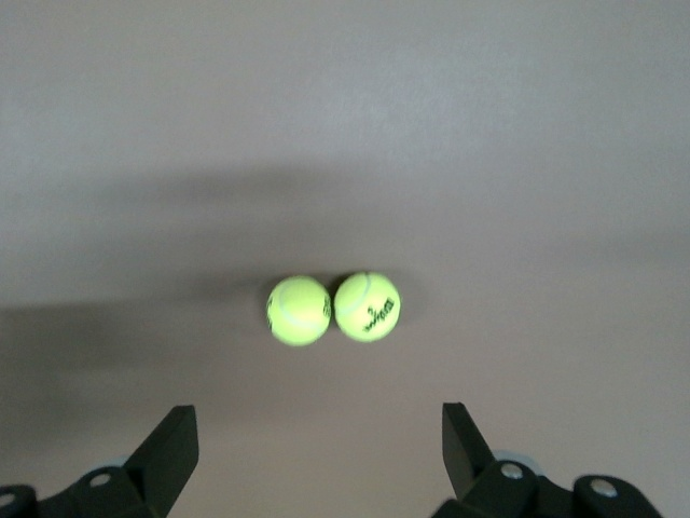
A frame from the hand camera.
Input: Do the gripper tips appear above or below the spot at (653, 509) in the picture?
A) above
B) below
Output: A) above
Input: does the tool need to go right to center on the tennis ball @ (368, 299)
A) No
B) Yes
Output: B) Yes
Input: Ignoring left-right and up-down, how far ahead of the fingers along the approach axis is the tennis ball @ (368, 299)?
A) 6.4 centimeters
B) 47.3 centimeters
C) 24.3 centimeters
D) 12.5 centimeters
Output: C) 24.3 centimeters
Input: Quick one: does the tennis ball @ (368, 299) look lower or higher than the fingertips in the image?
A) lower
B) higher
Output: B) higher
